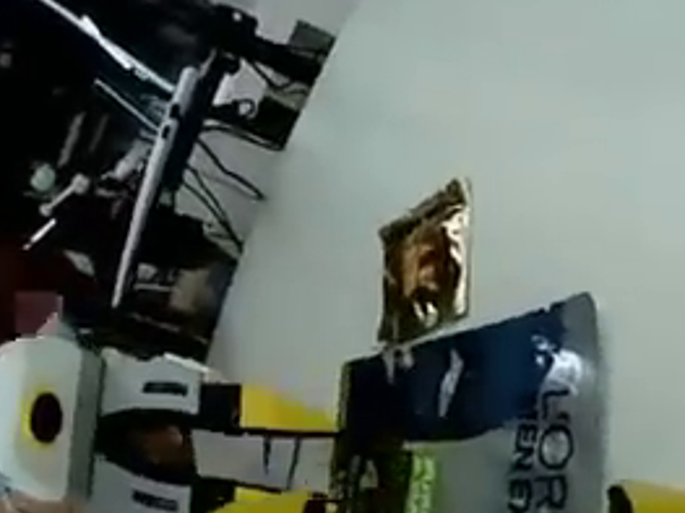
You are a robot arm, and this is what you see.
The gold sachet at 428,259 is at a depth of twenty-three centimetres.
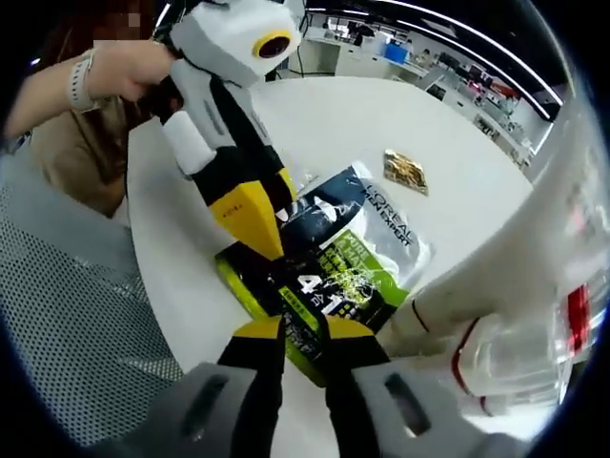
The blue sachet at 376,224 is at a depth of seventeen centimetres.
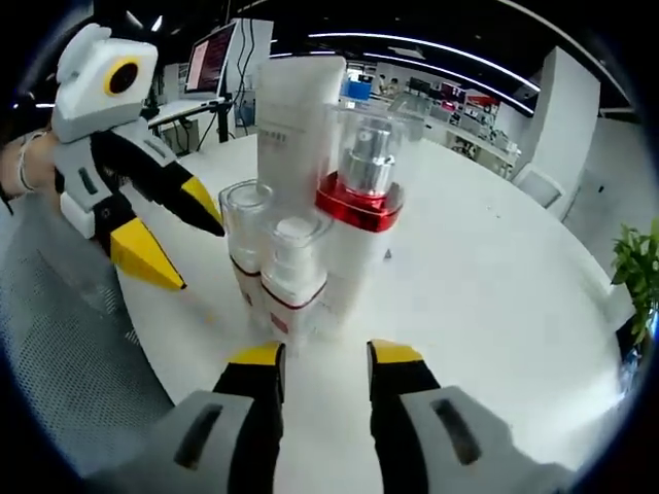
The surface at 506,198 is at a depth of fifty-two centimetres.
